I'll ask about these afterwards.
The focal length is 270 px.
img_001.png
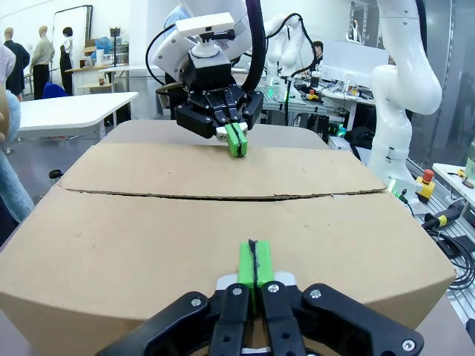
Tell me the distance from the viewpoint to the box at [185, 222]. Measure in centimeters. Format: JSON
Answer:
{"result_cm": 18.8}
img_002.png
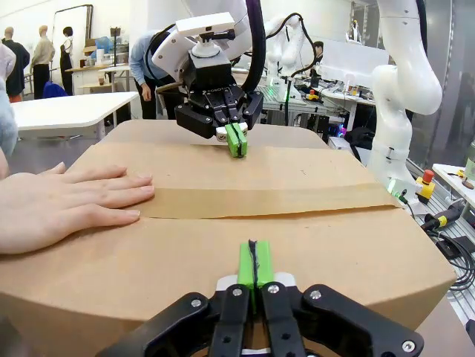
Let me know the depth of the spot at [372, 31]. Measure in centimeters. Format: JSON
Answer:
{"result_cm": 341.1}
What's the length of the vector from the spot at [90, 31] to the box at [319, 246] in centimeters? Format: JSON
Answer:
{"result_cm": 478.8}
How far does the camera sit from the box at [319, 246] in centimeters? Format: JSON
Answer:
{"result_cm": 17.5}
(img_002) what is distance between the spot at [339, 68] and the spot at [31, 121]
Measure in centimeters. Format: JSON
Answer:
{"result_cm": 223.6}
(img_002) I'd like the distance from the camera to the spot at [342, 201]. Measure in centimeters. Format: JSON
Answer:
{"result_cm": 23.9}
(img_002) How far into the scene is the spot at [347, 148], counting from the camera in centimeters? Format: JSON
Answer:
{"result_cm": 196.1}
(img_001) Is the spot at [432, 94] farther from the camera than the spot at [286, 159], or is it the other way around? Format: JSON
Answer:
{"result": "spot at [432, 94]"}
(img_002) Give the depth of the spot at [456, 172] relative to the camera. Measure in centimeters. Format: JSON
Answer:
{"result_cm": 81.8}
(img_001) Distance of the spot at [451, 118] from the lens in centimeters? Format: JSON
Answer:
{"result_cm": 226.6}
